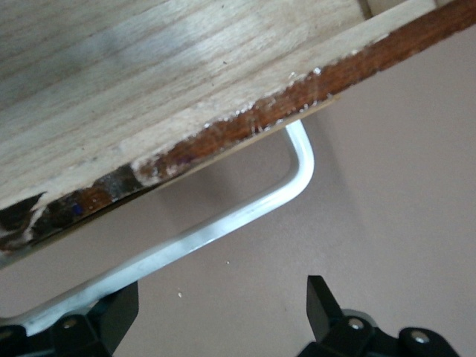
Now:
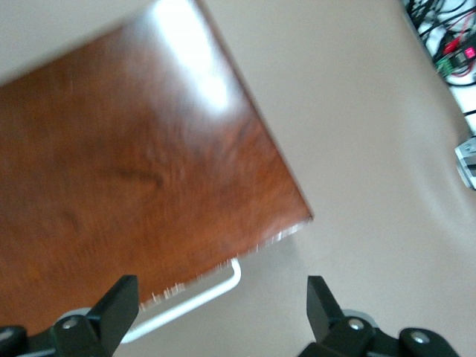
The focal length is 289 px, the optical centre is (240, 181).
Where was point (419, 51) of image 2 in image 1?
out of view
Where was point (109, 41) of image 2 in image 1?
out of view
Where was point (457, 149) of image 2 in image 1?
out of view
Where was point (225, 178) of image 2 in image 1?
out of view
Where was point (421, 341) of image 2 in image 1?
on the gripper
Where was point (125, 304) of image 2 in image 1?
on the gripper
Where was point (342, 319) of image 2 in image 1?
on the gripper
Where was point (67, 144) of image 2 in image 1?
out of view
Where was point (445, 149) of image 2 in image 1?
out of view
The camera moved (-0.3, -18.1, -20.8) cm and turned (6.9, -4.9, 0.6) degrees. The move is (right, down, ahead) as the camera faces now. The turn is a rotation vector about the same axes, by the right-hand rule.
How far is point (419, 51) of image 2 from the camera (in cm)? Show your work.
Same point in image 1: out of view, so can't triangulate
Depth by eye ≈ 50.0 cm
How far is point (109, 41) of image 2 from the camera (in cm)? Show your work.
Same point in image 1: out of view, so can't triangulate
Depth by eye ≈ 28.0 cm
